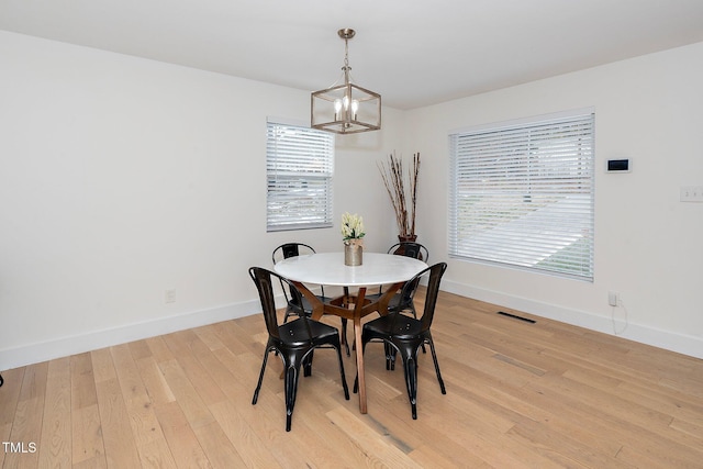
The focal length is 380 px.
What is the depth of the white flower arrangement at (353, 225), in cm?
273.4
